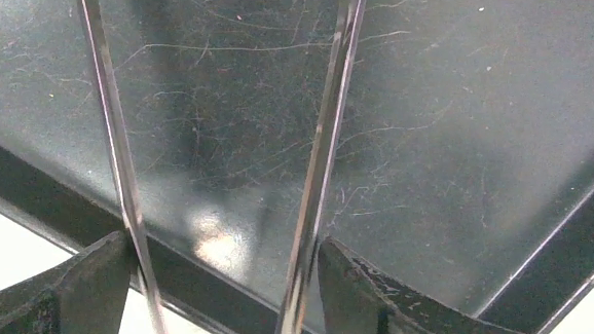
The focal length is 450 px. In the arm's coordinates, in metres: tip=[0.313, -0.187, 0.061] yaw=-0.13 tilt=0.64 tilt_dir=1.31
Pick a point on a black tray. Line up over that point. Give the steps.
Black tray: pixel (507, 172)
Spot straight below the gripper: (216, 200)
Error right in the image ≈ 0.138 m
Error up in the image ≈ 0.012 m
Image right, in the arm's axes = (cos(yaw), sin(yaw)) = (cos(-0.13), sin(-0.13)) = (0.992, -0.130)
Image up, in the arm's axes = (-sin(yaw), cos(yaw)) = (0.130, 0.992)
Move = error right * image right + error up * image up = 0.138 * (0.992, -0.130) + 0.012 * (0.130, 0.992) = (0.138, -0.006) m
New position = tip + move = (0.313, -0.187) + (0.138, -0.006) = (0.451, -0.193) m
Length of the move = sqrt(0.138^2 + (-0.006)^2) = 0.138 m
Lined up before the move (within 0.02 m)? 0.138 >= 0.02, so no
